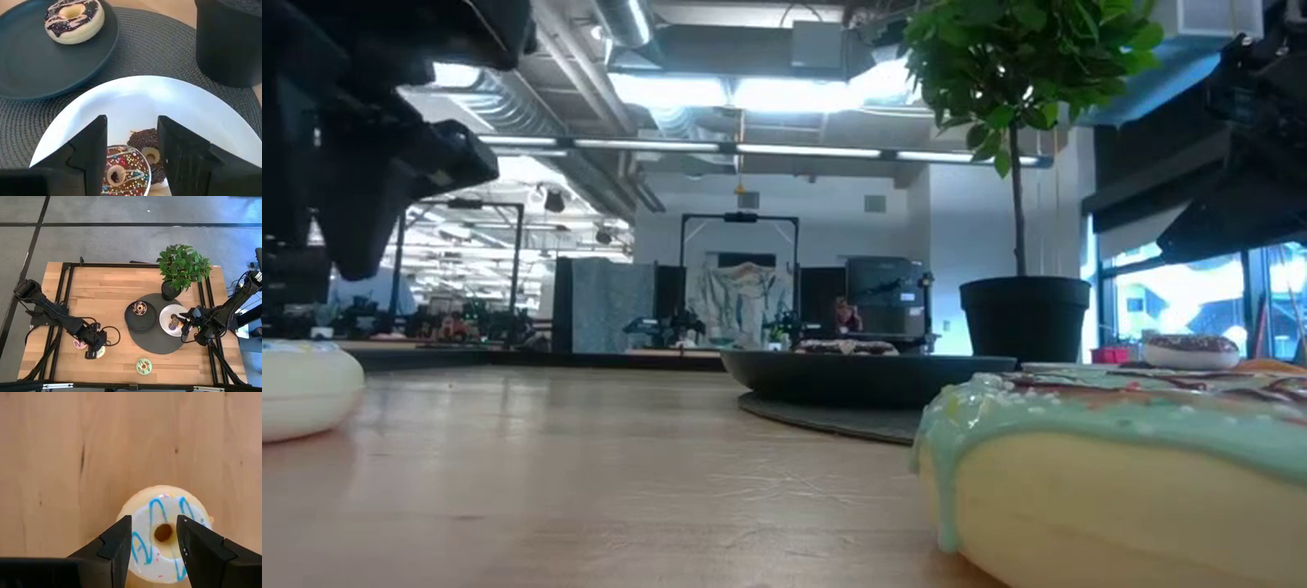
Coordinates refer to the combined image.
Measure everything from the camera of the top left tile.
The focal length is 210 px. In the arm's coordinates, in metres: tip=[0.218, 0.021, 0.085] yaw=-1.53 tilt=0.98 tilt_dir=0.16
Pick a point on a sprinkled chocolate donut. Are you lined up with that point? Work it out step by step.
Sprinkled chocolate donut: pixel (120, 176)
Where the gripper would land if it went straight down: (144, 158)
Offset right in the image: about -0.018 m
Offset up in the image: about -0.011 m
Image right, in the arm's axes = (cos(yaw), sin(yaw)) = (cos(-1.53), sin(-1.53)) = (0.041, -0.999)
Image up, in the arm's axes = (-sin(yaw), cos(yaw)) = (0.999, 0.041)
Move = offset right * image right + offset up * image up = -0.018 * (0.041, -0.999) + (-0.011) * (0.999, 0.041) = (-0.012, 0.018) m
Goal = tip + move = (0.218, 0.021) + (-0.012, 0.018) = (0.206, 0.039) m
Length of the move = sqrt((-0.012)^2 + 0.018^2) = 0.022 m
Lined up (within 0.02 m)? 0.022 >= 0.02, so no
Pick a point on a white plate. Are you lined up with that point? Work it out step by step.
White plate: pixel (195, 112)
Where the gripper would land if it went straight down: (144, 158)
Offset right in the image: about 0.051 m
Offset up in the image: about 0.054 m
Image right, in the arm's axes = (cos(yaw), sin(yaw)) = (cos(-1.53), sin(-1.53)) = (0.041, -0.999)
Image up, in the arm's axes = (-sin(yaw), cos(yaw)) = (0.999, 0.041)
Move = offset right * image right + offset up * image up = 0.051 * (0.041, -0.999) + 0.054 * (0.999, 0.041) = (0.056, -0.049) m
Goal = tip + move = (0.218, 0.021) + (0.056, -0.049) = (0.274, -0.028) m
Length of the move = sqrt(0.056^2 + (-0.049)^2) = 0.074 m
Lined up (within 0.02 m)? 0.074 >= 0.02, so no
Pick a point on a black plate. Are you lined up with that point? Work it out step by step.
Black plate: pixel (11, 56)
Where the gripper would land if it went straight down: (144, 158)
Offset right in the image: about -0.175 m
Offset up in the image: about 0.160 m
Image right, in the arm's axes = (cos(yaw), sin(yaw)) = (cos(-1.53), sin(-1.53)) = (0.041, -0.999)
Image up, in the arm's axes = (-sin(yaw), cos(yaw)) = (0.999, 0.041)
Move = offset right * image right + offset up * image up = -0.175 * (0.041, -0.999) + 0.160 * (0.999, 0.041) = (0.153, 0.181) m
Goal = tip + move = (0.218, 0.021) + (0.153, 0.181) = (0.371, 0.202) m
Length of the move = sqrt(0.153^2 + 0.181^2) = 0.237 m
Lined up (within 0.02 m)? 0.237 >= 0.02, so no
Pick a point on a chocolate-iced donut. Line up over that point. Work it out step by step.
Chocolate-iced donut: pixel (74, 18)
Where the gripper would land if it went straight down: (144, 158)
Offset right in the image: about -0.077 m
Offset up in the image: about 0.189 m
Image right, in the arm's axes = (cos(yaw), sin(yaw)) = (cos(-1.53), sin(-1.53)) = (0.041, -0.999)
Image up, in the arm's axes = (-sin(yaw), cos(yaw)) = (0.999, 0.041)
Move = offset right * image right + offset up * image up = -0.077 * (0.041, -0.999) + 0.189 * (0.999, 0.041) = (0.186, 0.085) m
Goal = tip + move = (0.218, 0.021) + (0.186, 0.085) = (0.404, 0.106) m
Length of the move = sqrt(0.186^2 + 0.085^2) = 0.205 m
Lined up before moving (within 0.02 m)? 0.205 >= 0.02, so no
